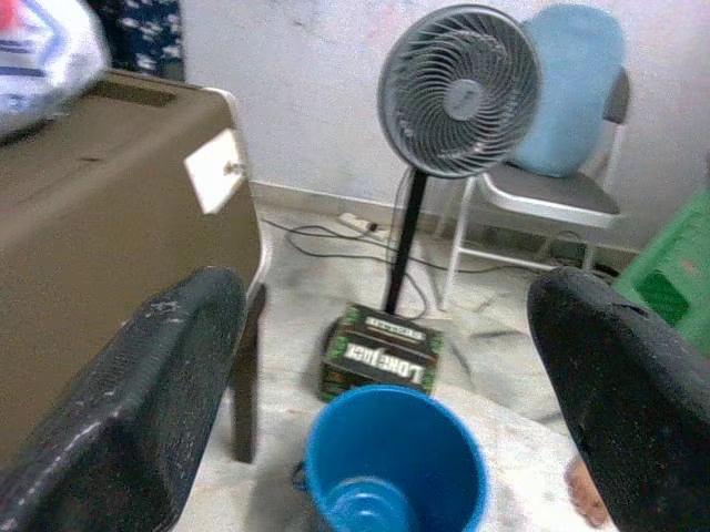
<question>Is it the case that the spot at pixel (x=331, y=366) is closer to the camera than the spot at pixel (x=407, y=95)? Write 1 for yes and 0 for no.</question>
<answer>0</answer>
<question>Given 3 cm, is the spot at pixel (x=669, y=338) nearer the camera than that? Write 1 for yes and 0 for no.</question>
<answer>0</answer>
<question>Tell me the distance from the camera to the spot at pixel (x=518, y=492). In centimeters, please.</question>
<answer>Looks like 91.7 cm.</answer>
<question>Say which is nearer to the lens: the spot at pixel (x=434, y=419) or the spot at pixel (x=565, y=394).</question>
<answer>The spot at pixel (x=565, y=394), it seems.</answer>
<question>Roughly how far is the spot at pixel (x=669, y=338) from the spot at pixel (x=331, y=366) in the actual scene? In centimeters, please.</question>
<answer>Approximately 88.2 cm.</answer>
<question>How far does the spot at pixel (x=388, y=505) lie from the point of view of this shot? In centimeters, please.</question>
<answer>Somewhere near 84.7 cm.</answer>
